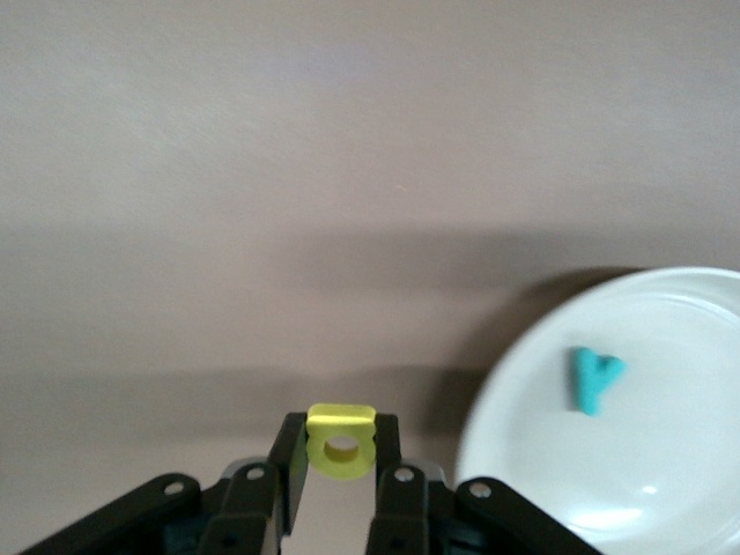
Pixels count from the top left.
(1) What's the distance to the point at x=49, y=404 from the camera position? Report lengths in centimeters.
Solution: 21.8 cm
(2) Quick one: depth of the point at x=398, y=52? Report lengths in centimeters.
Solution: 19.5 cm
(3) Can you tell how far the point at x=333, y=527 is from the camera? Report lengths in centimeters.
Solution: 24.2 cm
